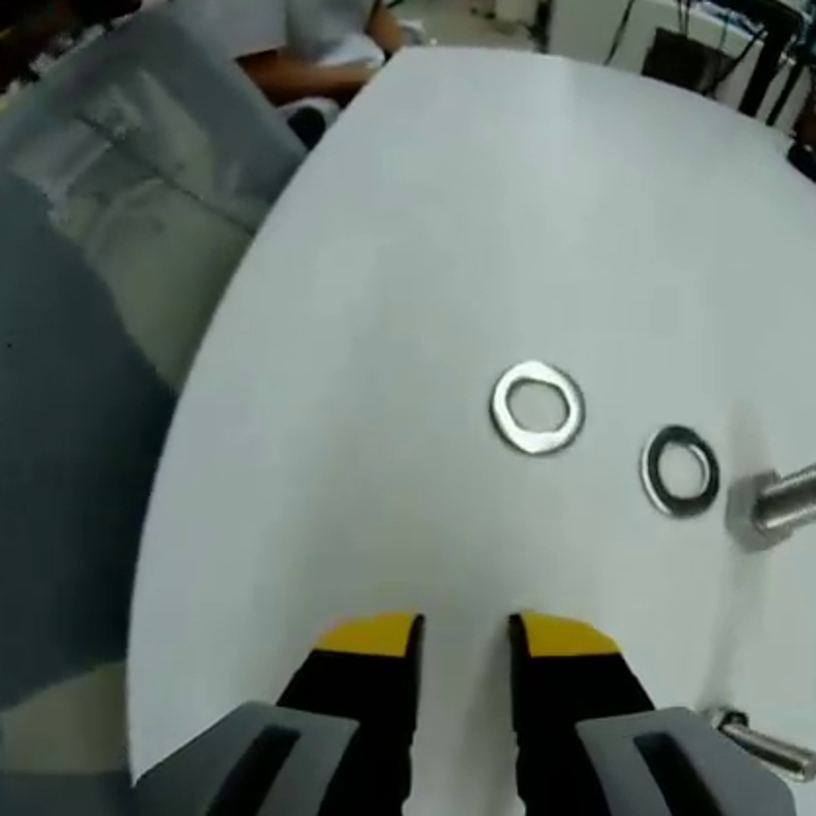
Operator: Counting pixel columns from the left edge, does the metal washer located at (535,444) sit in a higher-numbered column than the silver bolt located at (770,504)?
Robot: no
Operator: For a vector drawn from the metal washer located at (535,444) to the silver bolt located at (770,504) in image coordinates, does its horizontal component point left or right?
Robot: right
